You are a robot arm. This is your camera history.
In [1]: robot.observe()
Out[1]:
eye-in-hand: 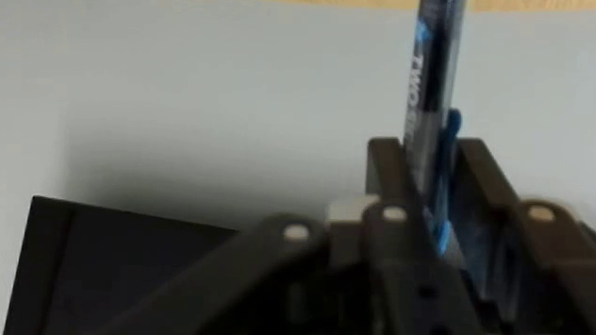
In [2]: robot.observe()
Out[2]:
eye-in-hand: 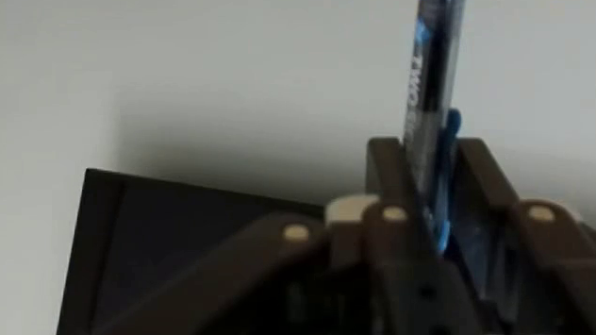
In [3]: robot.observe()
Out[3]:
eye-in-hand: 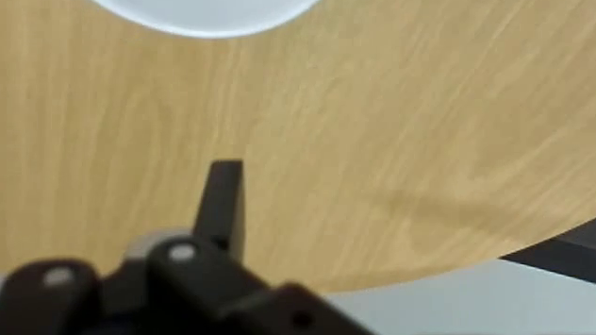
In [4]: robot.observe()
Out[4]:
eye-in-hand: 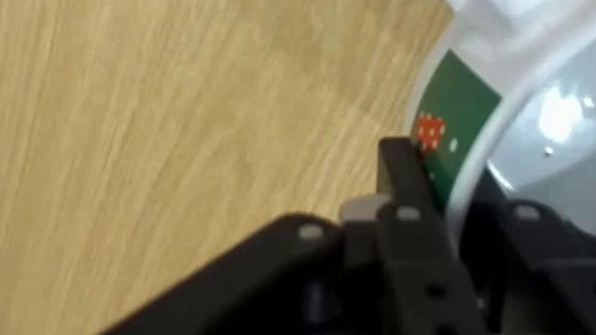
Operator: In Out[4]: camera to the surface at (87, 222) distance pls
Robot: 0.39 meters.
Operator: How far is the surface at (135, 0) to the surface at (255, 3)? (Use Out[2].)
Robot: 0.29 meters.
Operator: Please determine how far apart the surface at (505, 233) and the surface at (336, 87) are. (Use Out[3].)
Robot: 0.18 meters.
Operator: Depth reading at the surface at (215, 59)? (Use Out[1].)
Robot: 1.45 meters.
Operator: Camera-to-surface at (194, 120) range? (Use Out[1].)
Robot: 1.46 meters.
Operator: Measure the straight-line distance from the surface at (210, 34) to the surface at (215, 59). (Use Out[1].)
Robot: 0.06 meters.
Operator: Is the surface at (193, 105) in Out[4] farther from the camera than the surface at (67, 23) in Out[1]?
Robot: No.
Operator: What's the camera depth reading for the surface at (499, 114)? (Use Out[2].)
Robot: 1.26 meters.
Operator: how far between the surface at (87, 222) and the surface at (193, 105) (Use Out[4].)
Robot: 0.12 meters.
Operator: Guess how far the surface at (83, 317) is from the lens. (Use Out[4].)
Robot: 0.45 meters.
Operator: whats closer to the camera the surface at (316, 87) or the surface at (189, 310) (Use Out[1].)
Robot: The surface at (189, 310).
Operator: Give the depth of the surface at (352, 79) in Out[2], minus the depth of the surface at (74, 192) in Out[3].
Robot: 0.85 meters.
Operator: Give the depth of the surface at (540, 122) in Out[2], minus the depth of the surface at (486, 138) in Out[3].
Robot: 0.82 meters.
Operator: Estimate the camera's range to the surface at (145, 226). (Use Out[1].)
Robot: 1.35 meters.
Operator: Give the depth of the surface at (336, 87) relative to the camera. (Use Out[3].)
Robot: 0.40 meters.
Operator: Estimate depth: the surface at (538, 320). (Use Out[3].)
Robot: 1.54 meters.
